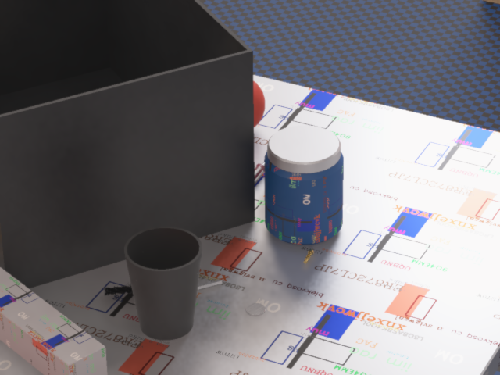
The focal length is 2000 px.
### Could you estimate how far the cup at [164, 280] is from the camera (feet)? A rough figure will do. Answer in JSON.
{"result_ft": 7}

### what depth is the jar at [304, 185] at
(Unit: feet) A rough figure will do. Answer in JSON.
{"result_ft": 7}

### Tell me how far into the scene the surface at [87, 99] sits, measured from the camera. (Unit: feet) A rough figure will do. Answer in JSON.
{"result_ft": 7}

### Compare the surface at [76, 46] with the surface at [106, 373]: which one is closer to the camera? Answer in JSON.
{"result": "surface at [106, 373]"}

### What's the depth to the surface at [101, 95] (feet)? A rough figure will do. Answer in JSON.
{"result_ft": 7}

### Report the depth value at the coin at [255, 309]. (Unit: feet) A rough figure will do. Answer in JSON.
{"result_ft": 7}

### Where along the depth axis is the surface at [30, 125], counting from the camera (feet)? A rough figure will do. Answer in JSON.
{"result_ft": 7}

